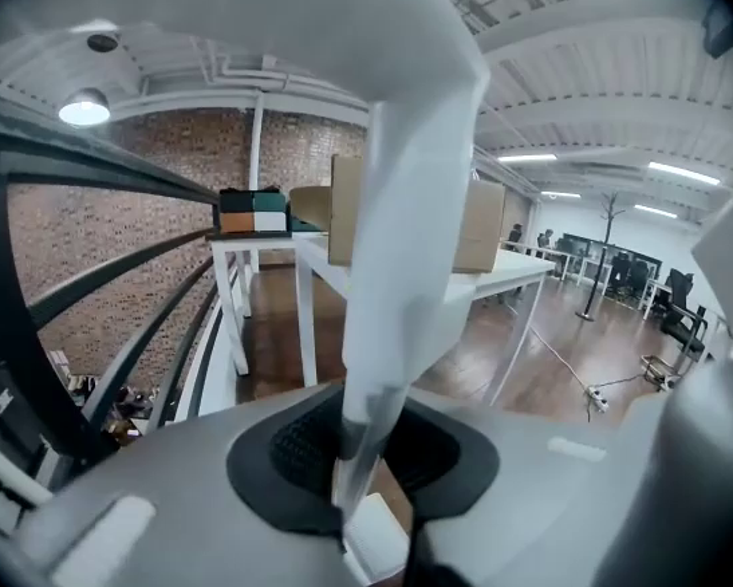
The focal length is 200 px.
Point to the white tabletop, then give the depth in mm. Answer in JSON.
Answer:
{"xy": [513, 271], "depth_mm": 338}

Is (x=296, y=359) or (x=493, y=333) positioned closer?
(x=296, y=359)

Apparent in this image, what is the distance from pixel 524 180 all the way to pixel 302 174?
5.712 m

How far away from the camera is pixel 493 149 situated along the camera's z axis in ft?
12.327

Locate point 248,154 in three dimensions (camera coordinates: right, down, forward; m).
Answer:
(-1.498, -1.797, 2.047)

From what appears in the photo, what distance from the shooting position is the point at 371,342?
0.066 meters

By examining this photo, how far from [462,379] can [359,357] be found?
1.389m

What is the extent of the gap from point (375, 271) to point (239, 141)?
3133 millimetres

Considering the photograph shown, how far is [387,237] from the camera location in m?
0.058

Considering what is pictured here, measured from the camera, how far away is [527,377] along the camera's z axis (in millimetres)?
1214

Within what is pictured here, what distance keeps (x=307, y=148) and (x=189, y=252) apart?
6.993ft

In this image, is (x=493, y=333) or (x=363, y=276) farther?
(x=493, y=333)

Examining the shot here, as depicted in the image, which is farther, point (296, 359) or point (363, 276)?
point (296, 359)

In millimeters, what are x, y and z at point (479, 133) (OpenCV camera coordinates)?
(2329, -3223, 3179)

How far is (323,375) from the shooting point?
3.598ft

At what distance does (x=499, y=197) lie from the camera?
0.226 metres

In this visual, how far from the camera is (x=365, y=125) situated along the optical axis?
2.645m

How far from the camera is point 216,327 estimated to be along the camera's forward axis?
97.3 centimetres
